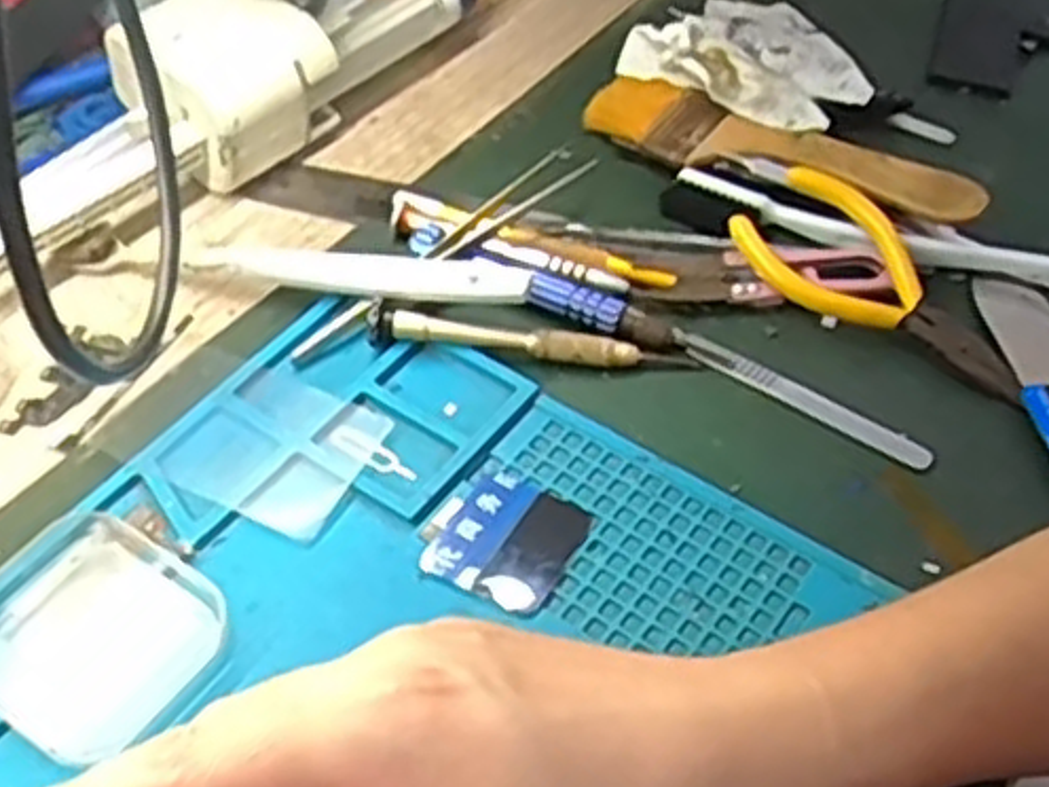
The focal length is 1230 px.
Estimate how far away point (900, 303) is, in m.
0.437
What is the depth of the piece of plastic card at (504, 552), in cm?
38.8
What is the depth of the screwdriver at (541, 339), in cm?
43.3
